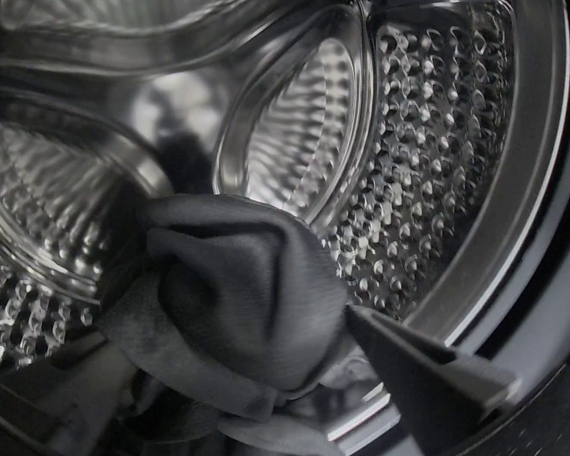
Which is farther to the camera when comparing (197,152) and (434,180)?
(434,180)

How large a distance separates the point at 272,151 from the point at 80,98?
190mm

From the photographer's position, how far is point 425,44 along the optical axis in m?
0.168

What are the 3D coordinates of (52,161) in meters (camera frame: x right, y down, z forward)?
(-0.198, -0.052, 0.124)

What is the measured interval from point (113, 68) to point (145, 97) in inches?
1.43

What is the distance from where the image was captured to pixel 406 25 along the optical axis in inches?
6.66

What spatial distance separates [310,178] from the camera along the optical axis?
305 millimetres

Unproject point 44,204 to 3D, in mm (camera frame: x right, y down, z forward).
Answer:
(-223, -14, 137)

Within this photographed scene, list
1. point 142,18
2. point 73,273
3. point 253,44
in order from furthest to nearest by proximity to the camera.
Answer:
point 73,273 > point 253,44 > point 142,18

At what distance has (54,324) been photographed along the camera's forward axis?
154 mm

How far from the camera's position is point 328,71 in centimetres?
23.8

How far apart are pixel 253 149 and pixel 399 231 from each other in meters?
0.188

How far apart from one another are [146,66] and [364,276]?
1.020 feet

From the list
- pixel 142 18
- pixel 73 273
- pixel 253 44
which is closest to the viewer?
pixel 142 18

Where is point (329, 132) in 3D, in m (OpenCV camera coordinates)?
(0.063, -0.127, 0.290)

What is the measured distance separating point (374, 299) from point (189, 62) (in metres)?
0.299

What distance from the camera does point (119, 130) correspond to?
13.8cm

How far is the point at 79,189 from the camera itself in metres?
0.152

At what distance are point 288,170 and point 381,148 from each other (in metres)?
0.125

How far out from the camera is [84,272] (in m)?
0.209

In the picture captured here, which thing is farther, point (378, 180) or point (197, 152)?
point (378, 180)

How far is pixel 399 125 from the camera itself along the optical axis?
243mm

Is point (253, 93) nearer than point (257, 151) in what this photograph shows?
Yes
